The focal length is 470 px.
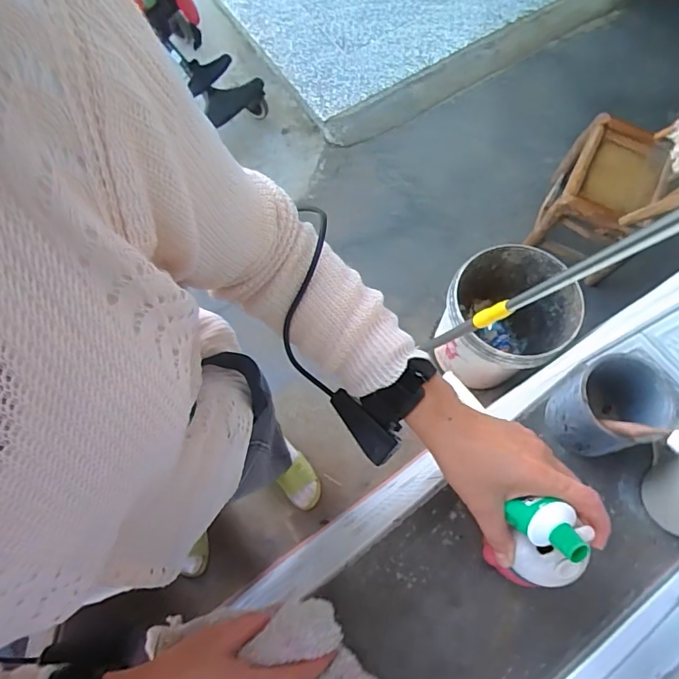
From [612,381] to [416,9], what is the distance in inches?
87.80

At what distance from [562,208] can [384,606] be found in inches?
49.62

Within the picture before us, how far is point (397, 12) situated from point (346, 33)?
0.261m

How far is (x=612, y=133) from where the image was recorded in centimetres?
144.0

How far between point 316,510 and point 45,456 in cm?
124.2

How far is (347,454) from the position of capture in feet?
4.568

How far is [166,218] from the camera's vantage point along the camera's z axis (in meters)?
0.224

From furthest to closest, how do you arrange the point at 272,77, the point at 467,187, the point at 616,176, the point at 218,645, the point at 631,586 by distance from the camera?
the point at 272,77 > the point at 467,187 > the point at 616,176 > the point at 631,586 > the point at 218,645

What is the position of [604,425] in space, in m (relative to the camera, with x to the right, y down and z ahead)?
(0.227, 0.073, 0.404)

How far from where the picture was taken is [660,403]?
42.4 centimetres

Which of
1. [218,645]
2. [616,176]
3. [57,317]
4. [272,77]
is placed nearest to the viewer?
[57,317]

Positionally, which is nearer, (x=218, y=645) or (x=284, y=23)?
(x=218, y=645)

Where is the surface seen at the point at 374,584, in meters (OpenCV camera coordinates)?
(0.033, 0.232, 0.448)

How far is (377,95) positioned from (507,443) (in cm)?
187.8

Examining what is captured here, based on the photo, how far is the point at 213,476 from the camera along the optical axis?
0.446 m

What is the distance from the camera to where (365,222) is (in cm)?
171.4

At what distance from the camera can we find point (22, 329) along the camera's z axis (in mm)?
179

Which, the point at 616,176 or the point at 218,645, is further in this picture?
the point at 616,176

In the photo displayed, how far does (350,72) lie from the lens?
1.952m

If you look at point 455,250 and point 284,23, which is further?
point 284,23

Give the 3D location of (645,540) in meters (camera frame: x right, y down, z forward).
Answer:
(0.290, 0.190, 0.447)

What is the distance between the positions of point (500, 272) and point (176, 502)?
1134 mm

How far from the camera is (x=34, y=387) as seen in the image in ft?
0.621
